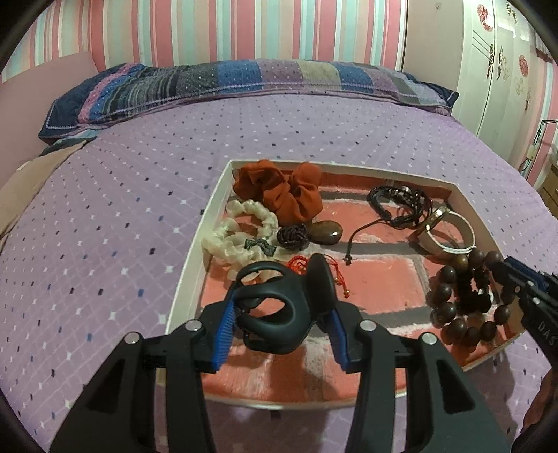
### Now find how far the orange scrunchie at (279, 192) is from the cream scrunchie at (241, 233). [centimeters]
5.3 cm

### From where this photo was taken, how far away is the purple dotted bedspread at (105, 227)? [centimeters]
21.7 cm

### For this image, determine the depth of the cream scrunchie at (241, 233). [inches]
7.1 in

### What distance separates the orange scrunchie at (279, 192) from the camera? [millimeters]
198 mm

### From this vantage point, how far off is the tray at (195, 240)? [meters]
0.161 m

